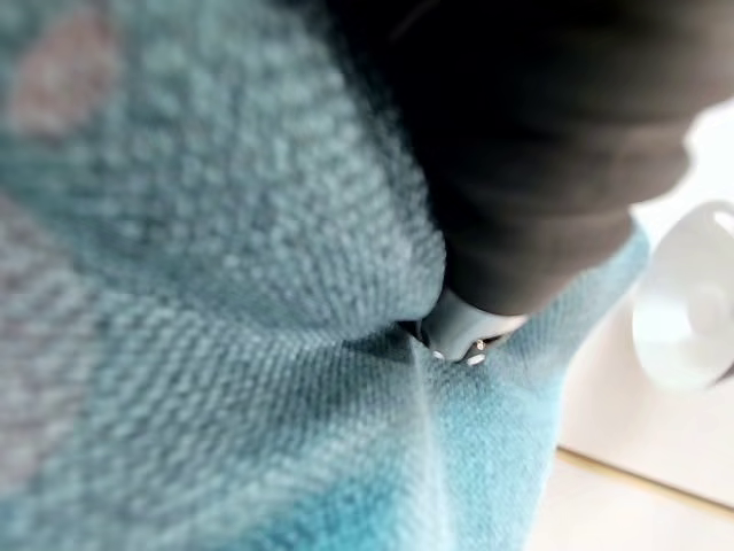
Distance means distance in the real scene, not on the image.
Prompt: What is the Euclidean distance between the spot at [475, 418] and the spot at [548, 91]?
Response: 76 mm

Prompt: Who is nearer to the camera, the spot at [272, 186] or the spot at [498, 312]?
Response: The spot at [272, 186]

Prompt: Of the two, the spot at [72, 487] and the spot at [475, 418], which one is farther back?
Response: The spot at [475, 418]

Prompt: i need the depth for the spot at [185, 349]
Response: 54 mm

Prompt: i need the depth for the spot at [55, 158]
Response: 41 mm

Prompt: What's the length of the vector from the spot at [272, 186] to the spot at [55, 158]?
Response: 25 mm

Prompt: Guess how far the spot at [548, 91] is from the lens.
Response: 45 mm

